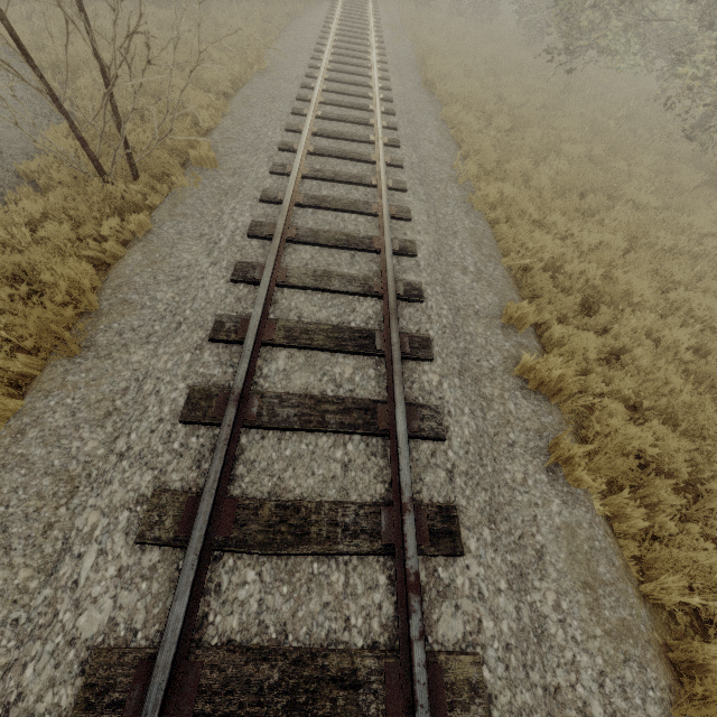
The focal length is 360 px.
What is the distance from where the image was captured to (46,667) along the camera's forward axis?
221cm

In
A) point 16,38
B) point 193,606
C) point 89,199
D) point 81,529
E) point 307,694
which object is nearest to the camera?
point 307,694

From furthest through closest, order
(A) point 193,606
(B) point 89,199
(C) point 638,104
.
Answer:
(C) point 638,104
(B) point 89,199
(A) point 193,606

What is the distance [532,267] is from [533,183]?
332 centimetres

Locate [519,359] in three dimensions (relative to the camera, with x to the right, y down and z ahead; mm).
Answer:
(2049, 7, 4570)

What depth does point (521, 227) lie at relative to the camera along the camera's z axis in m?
6.93

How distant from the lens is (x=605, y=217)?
7.41m

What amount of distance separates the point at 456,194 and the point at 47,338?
694cm

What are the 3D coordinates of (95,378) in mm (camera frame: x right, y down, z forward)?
(-2648, 198, 3613)

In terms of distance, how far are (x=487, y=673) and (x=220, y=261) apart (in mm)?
4953

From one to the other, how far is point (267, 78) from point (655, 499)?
41.5ft

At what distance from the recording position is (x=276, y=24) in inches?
587

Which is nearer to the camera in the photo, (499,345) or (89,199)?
(499,345)

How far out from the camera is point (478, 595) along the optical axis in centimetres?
273

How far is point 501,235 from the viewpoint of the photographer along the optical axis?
6926 mm

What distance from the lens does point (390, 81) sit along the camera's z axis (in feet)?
36.1

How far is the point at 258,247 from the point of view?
503cm

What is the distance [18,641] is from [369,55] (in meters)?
16.4

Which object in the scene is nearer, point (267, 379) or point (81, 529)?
point (81, 529)

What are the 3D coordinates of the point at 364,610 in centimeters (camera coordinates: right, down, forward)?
(4, 181, 258)

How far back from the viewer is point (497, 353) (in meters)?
4.57

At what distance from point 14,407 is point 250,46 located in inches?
582
